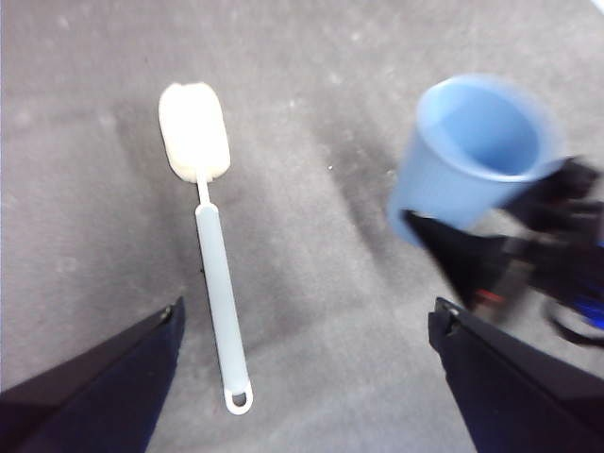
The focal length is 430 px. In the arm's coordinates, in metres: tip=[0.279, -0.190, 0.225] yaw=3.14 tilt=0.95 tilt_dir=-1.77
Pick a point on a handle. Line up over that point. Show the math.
Handle: at (231, 358)
Spot straight below the gripper: (230, 420)
Offset right in the picture ≈ -0.004 m
Offset up in the picture ≈ 0.040 m
Picture right, in the arm's axes = (cos(yaw), sin(yaw)) = (cos(3.14), sin(3.14)) = (-1.000, 0.002)
Picture up, in the arm's axes = (-sin(yaw), cos(yaw)) = (-0.002, -1.000)
Move = offset right × picture right + offset up × picture up = -0.004 × (-1.000, 0.002) + 0.040 × (-0.002, -1.000) = (0.004, -0.040) m
Goal = tip + move = (0.279, -0.190) + (0.004, -0.040) = (0.283, -0.230) m
Distance to move = √(0.004² + (-0.040)²) = 0.040 m
Lined up already (within 0.02 m)? 0.040 ≥ 0.02, so no
